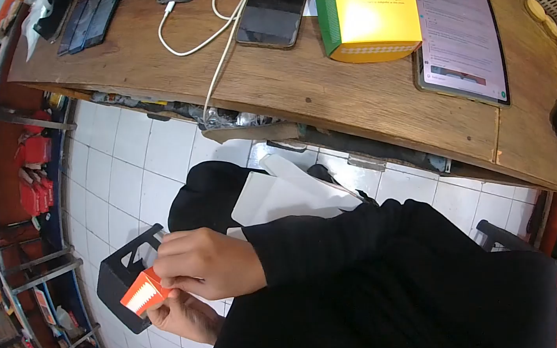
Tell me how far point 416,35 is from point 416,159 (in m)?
0.792

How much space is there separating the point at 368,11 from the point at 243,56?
15.8 cm

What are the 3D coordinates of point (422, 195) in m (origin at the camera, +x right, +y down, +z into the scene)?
(0.671, 0.112, 0.984)

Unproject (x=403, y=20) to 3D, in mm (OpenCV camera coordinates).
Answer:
(122, -156, 182)

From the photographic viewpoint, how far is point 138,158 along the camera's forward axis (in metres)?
1.197

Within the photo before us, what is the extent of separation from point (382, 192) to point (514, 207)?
923mm

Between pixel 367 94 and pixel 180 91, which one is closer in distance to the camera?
pixel 367 94

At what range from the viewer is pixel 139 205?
1.213 metres

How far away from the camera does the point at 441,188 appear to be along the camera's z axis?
985 mm

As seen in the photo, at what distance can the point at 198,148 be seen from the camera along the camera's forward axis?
44.06 inches

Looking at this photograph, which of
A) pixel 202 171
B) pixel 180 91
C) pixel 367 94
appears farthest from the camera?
pixel 202 171

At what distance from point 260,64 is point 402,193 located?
0.965m

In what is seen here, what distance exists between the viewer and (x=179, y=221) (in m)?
0.454

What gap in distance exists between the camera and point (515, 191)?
0.896m

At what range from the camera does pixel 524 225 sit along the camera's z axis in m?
0.885

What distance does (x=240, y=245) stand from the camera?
0.205 meters

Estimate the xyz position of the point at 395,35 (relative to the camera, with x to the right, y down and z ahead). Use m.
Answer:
(0.113, -0.139, 0.190)

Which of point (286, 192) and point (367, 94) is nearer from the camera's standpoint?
point (367, 94)

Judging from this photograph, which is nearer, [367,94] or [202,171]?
[367,94]

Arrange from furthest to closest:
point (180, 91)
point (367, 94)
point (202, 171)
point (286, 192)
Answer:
point (202, 171) → point (286, 192) → point (180, 91) → point (367, 94)

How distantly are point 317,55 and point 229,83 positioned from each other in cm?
11.2

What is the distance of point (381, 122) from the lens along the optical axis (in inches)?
10.00

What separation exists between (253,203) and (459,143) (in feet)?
1.026
